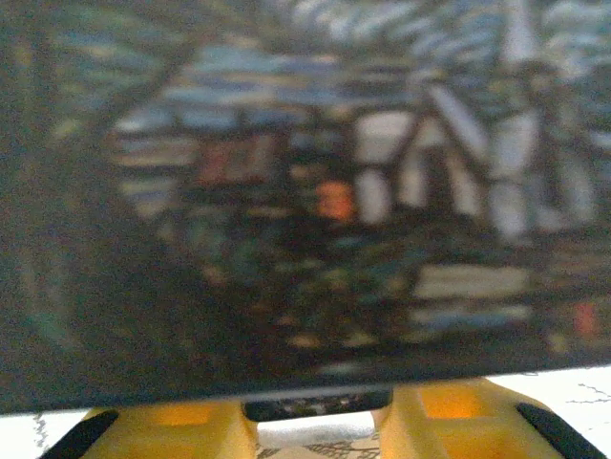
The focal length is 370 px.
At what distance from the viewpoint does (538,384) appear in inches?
4.04

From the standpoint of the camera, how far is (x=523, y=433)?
0.057m

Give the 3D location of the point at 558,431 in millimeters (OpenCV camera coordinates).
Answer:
(38, 31, 56)

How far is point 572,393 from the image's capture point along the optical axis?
0.103 meters

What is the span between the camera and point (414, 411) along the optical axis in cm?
6.4

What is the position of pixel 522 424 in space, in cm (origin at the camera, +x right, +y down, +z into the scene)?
(3.4, 3.1, 5.9)

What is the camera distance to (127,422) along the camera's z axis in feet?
0.203

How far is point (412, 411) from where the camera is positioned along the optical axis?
0.064 metres

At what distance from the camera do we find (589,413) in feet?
0.339

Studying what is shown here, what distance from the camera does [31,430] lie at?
9.1 cm

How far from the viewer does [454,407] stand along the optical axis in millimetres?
71

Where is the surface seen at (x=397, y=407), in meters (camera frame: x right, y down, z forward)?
(0.018, 0.035, 0.073)
